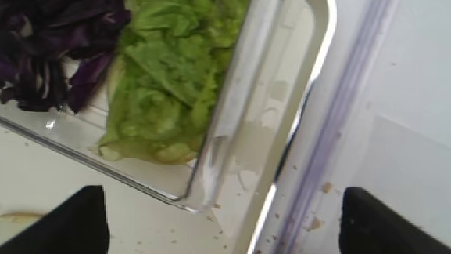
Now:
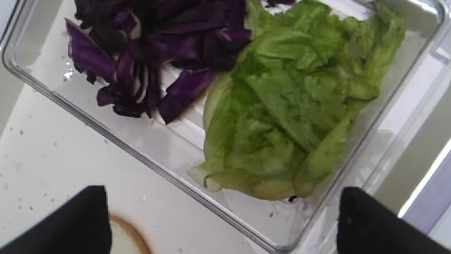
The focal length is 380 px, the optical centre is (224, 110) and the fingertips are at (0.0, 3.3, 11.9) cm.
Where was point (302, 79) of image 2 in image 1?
[176, 42]
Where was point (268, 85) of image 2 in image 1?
[145, 52]
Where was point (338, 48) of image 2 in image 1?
[207, 11]
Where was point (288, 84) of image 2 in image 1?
[164, 49]
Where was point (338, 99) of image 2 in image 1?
[205, 52]
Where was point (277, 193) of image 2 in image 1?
[181, 156]
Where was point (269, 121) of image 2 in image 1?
[157, 87]
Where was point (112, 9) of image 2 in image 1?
[3, 14]
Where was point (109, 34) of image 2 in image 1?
[3, 36]
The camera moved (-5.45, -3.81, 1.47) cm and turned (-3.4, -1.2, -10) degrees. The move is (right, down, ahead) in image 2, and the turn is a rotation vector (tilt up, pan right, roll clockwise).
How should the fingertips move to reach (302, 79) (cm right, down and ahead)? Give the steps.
In image 1: (176, 42)
Lens distortion: small
Without the rotation = (176, 42) rotated by (3.4, 1.2, 10) degrees = (198, 12)
Parallax in x = 198 - 302 = -104 px
Pixels from centre = 198 - 224 = -26 px
Depth = (focal length * move right - pixels from centre * move ahead) / parallax = (380 * (-5.45) - (-26) * 1.47) / (-104) = (-2071 - (-38.22)) / (-104) = -2032.78 / (-104) = 19.5 cm
Right of the camera = (x - centre x) * depth / focal length = (302 - 224) * 19.5 / 380 = 4.0 cm
Down from the camera = (y - centre y) * depth / focal length = (79 - 110) * 19.5 / 380 = -1.6 cm
Offset = (right, down, depth) - fingertips = (4.0, -1.6, 19.5) - (0.0, 3.3, 11.9) = (4.0, -4.9, 7.6) cm
Between the fingers? no
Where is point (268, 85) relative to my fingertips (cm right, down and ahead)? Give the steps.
In image 1: (145, 52)
Lens distortion: small
Without the rotation = (145, 52) rotated by (3.4, 1.2, 10) degrees = (166, 17)
Parallax in x = 166 - 268 = -102 px
Pixels from centre = 166 - 224 = -58 px
Depth = (focal length * move right - pixels from centre * move ahead) / parallax = (380 * (-5.45) - (-58) * 1.47) / (-102) = (-2071 - (-85.26)) / (-102) = -1985.74 / (-102) = 19.5 cm
Right of the camera = (x - centre x) * depth / focal length = (268 - 224) * 19.5 / 380 = 2.3 cm
Down from the camera = (y - centre y) * depth / focal length = (85 - 110) * 19.5 / 380 = -1.3 cm
Offset = (right, down, depth) - fingertips = (2.3, -1.3, 19.5) - (0.0, 3.3, 11.9) = (2.3, -4.6, 7.6) cm
Between the fingers? no
